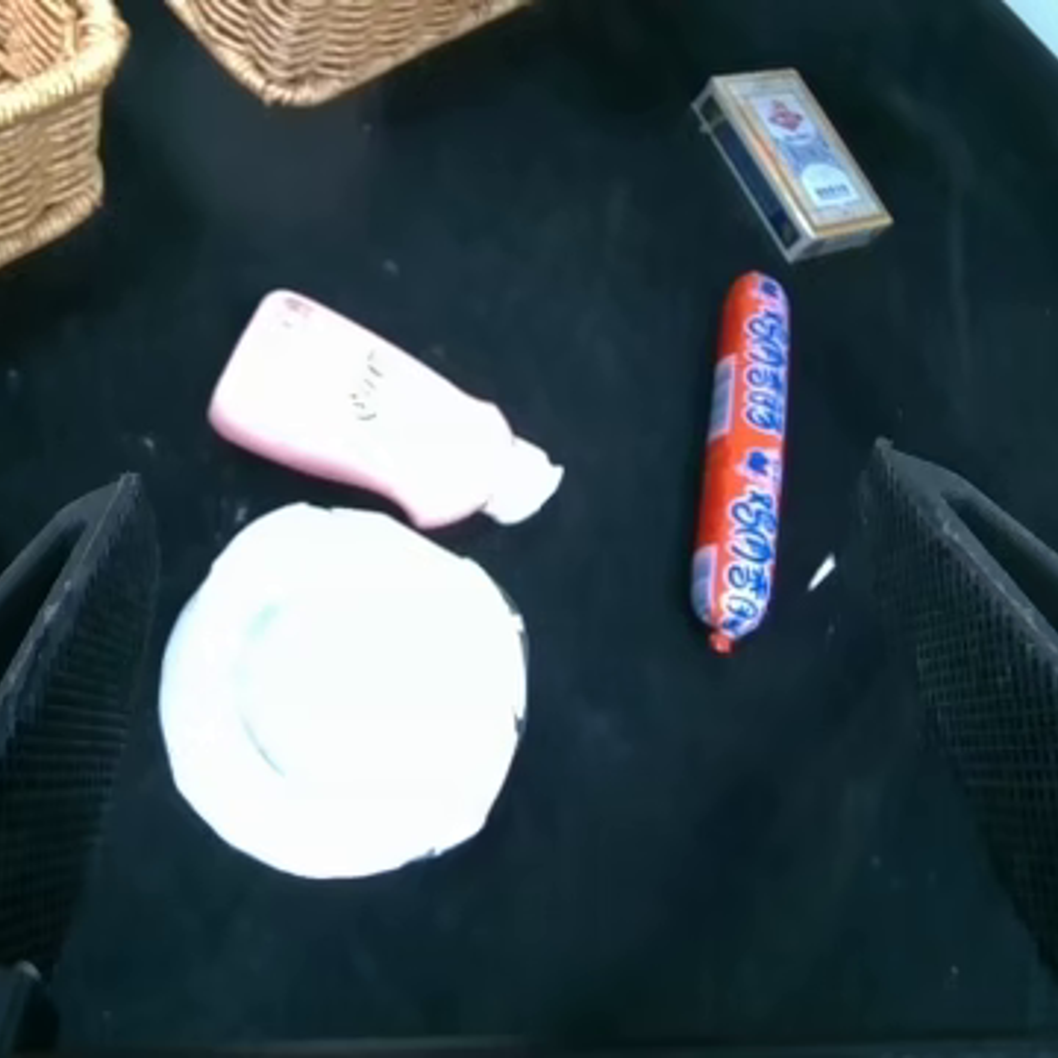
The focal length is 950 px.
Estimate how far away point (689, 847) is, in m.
0.31
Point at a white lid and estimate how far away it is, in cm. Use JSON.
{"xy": [345, 692], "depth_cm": 25.6}
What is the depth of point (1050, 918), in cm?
8.6
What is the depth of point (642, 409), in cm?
37.7
